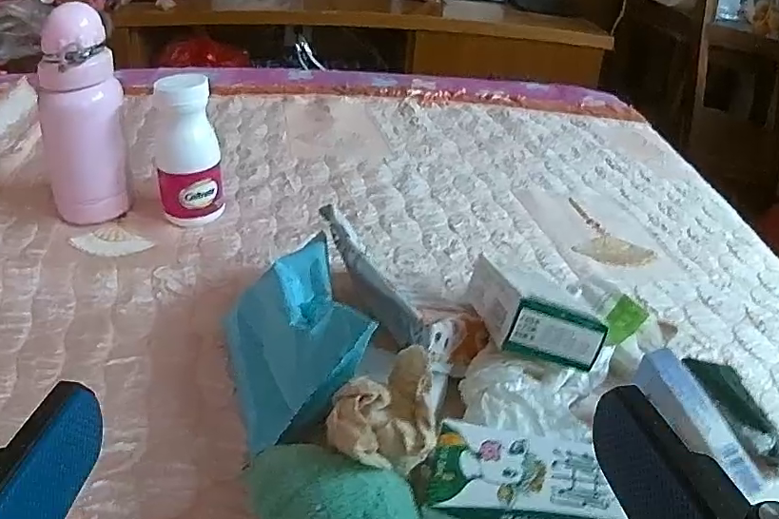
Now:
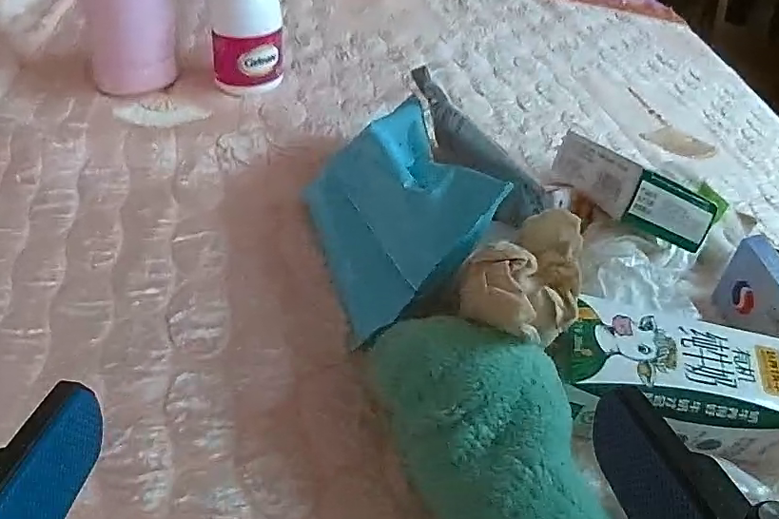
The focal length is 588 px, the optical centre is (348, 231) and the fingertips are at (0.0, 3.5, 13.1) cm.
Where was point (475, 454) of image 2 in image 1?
out of view
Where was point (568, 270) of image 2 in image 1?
[418, 403]
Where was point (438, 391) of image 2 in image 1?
[289, 510]
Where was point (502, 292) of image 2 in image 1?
[346, 425]
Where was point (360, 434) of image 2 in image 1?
out of view
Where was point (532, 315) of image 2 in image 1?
[373, 446]
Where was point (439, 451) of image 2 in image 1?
out of view
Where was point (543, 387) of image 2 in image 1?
[386, 510]
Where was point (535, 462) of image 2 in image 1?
out of view
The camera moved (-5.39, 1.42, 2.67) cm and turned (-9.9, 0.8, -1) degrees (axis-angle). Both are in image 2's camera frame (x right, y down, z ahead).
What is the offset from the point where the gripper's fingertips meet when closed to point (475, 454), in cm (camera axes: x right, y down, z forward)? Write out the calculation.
In image 1: out of view, so can't triangulate
Estimated depth ≈ 16.9 cm
Right of the camera ≈ 3.9 cm
Down from the camera ≈ 6.9 cm
Offset = (right, down, depth) − fingertips = (3.9, 6.9, 16.9) − (0.0, 3.5, 13.1) = (3.9, 3.4, 3.8) cm
Between the fingers? no
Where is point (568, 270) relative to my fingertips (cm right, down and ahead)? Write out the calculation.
In image 1: (418, 403)
Lens distortion: small
With the camera's turn undone = (418, 403) rotated by (9.9, -0.8, 1) degrees = (405, 298)
Shift in x = 405 − 568 = -163 px
Pixels from centre = 405 − 348 = 57 px
Depth = (focal length × move right − pixels from centre × move ahead) / shift = (588 × (-5.39) − 57 × 2.67) / (-163) = (-3169.32 − 152.19) / (-163) = -3321.51 / (-163) = 20.4 cm
Right of the camera ≈ 8.1 cm
Down from the camera ≈ 1.4 cm
Offset = (right, down, depth) − fingertips = (8.1, 1.4, 20.4) − (0.0, 3.5, 13.1) = (8.1, -2.1, 7.3) cm
Between the fingers? no
